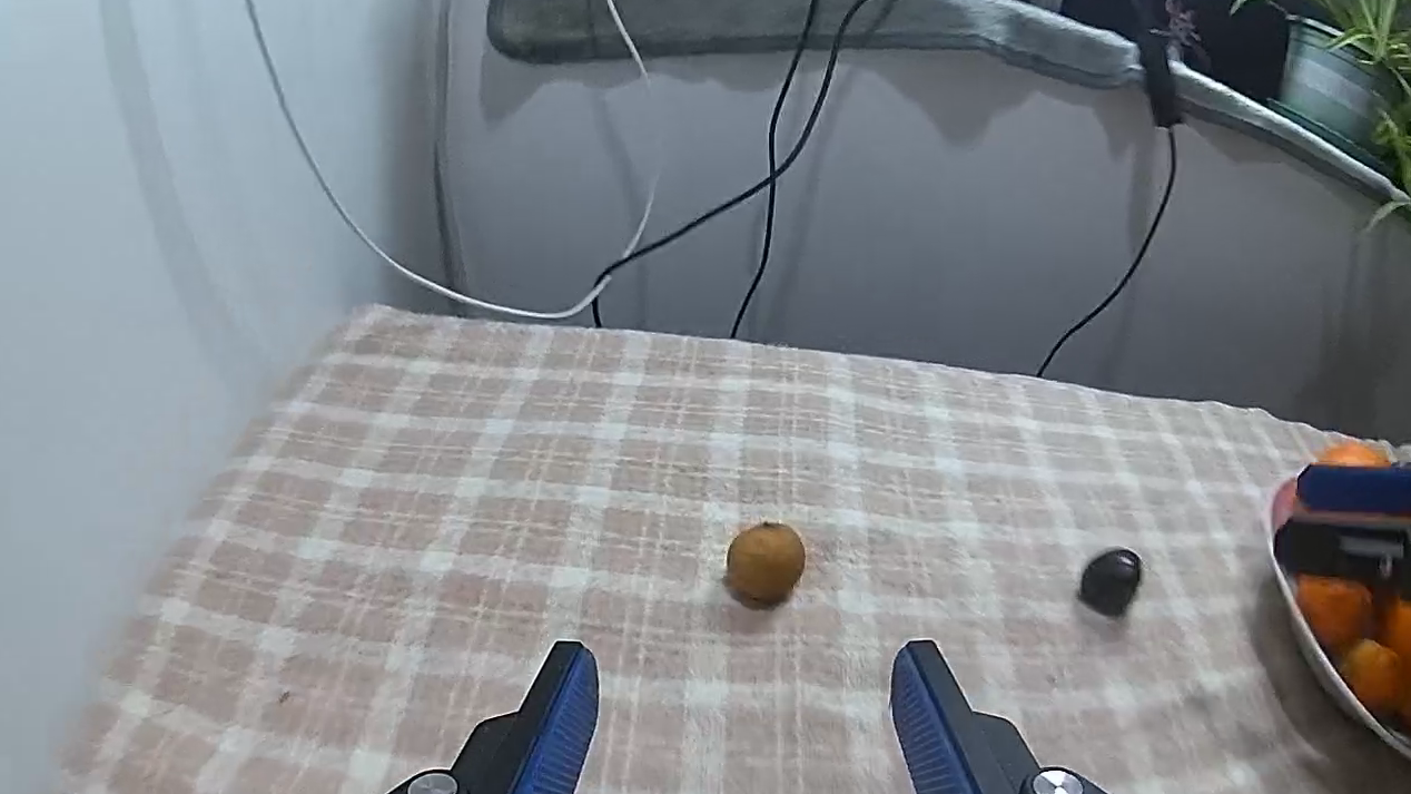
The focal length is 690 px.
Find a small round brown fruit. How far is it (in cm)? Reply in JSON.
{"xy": [768, 557], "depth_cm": 21.6}
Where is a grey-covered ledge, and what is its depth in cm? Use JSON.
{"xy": [688, 3], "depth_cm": 34.4}
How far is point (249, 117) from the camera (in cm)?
20.9
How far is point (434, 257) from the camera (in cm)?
45.3
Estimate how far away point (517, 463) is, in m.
0.258
